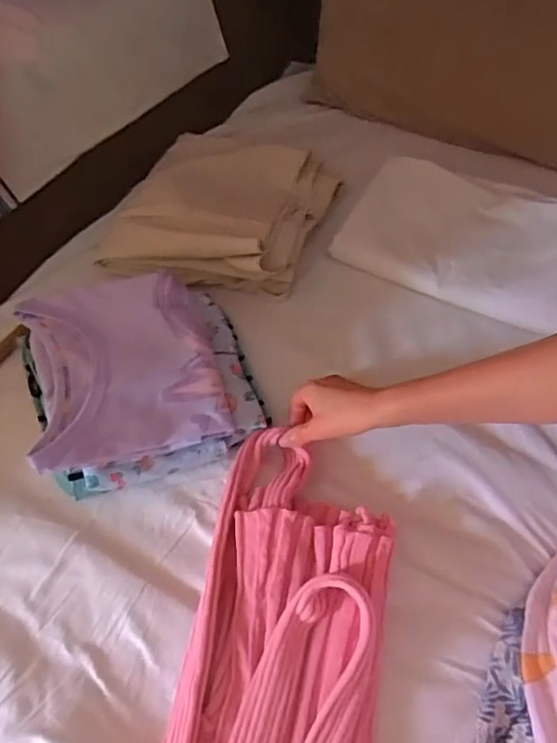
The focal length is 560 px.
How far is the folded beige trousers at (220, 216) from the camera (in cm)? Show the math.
Edges: (99, 264), (341, 182)
Real size ≈ 35.5 cm
Size in the image = √((341 − 99)² + (264 − 182)²) = 256 px
Distance from the camera = focal length × real size ÷ size in the image = 560 × 35.5 ÷ 256 = 77.7 cm
